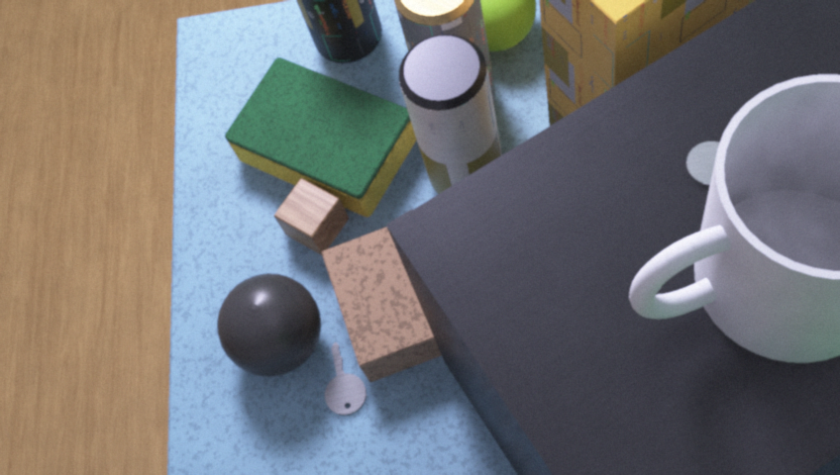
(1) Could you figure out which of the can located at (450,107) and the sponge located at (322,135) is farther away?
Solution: The sponge is deeper.
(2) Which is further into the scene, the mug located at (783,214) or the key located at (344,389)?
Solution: The key is farther.
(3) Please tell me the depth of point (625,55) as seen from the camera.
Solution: Looks like 55.0 centimetres.
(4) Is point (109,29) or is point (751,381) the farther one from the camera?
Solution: Point (109,29) is the more distant one.
